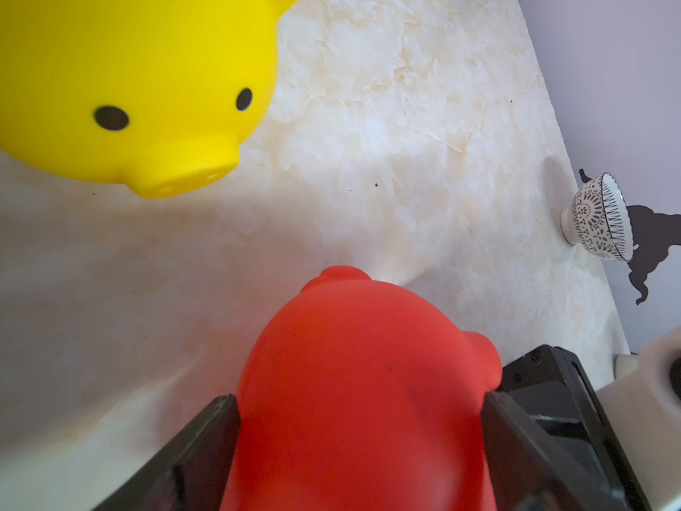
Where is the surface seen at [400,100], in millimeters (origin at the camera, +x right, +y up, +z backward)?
(54, 129, -258)

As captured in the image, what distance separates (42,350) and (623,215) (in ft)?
1.948

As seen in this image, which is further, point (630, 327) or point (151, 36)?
point (630, 327)

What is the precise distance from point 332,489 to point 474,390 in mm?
53

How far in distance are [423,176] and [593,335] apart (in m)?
0.375

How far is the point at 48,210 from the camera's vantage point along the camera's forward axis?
0.125 metres

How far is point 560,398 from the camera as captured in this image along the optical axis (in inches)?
6.12

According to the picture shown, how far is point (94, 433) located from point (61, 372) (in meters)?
0.026

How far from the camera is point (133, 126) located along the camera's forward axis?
83 mm

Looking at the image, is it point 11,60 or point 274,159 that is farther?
point 274,159

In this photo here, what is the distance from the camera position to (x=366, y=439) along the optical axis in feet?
0.274

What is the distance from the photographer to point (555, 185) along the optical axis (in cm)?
42.6

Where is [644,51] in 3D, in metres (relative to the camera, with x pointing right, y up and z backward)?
(0.472, 0.297, -0.428)

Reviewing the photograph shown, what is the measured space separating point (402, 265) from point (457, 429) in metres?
0.146

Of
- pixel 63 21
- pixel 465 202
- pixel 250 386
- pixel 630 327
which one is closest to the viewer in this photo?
pixel 63 21

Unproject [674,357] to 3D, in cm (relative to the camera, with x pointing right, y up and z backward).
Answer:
(14.5, -4.1, -12.3)

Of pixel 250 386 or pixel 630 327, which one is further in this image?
pixel 630 327

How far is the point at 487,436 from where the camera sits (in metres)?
0.091

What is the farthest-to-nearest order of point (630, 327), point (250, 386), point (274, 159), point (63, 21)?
point (630, 327), point (274, 159), point (250, 386), point (63, 21)

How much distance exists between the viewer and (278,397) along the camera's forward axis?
0.306ft

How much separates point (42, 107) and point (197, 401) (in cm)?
11.8

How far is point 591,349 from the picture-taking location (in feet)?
1.333

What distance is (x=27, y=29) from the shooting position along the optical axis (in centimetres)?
6.4
